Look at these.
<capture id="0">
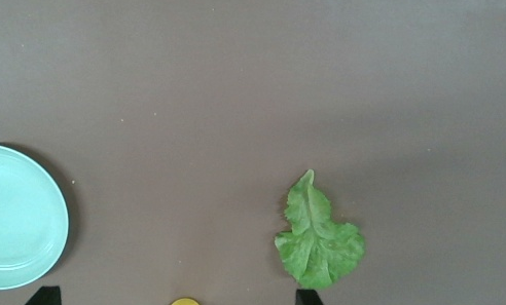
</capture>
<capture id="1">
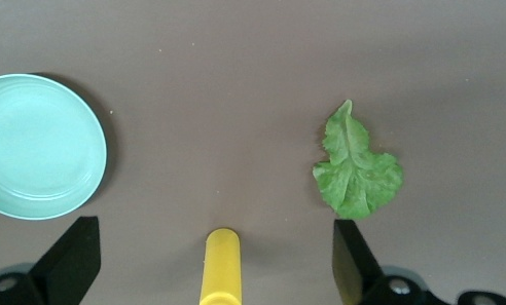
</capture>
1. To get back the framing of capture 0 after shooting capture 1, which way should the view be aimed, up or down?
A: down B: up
B
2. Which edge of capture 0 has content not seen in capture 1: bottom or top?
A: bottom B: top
B
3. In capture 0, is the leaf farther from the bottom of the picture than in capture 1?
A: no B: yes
A
